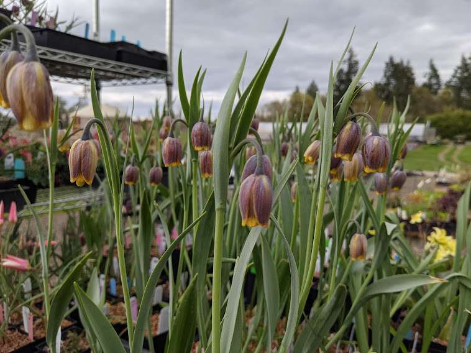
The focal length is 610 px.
How far away from the viewer does the fritillaria uva-vulpis flower near column 256, row 194 sit? (Unit: inches) A rough figure will do. Reply in plain English.
Answer:
13in or so.
Find the distance between the long green leaf near column 224, row 140 and the camera. (Unit: inches) A rough figure will do. Reply in plain English.
Answer:
Maybe 13in.
In the actual world, the surface at column 80, row 147 is how far from the long green leaf near column 224, row 140? (Unit: inches) A rough figure will do. Reply in plain English.
Answer:
Somewhere around 3in.
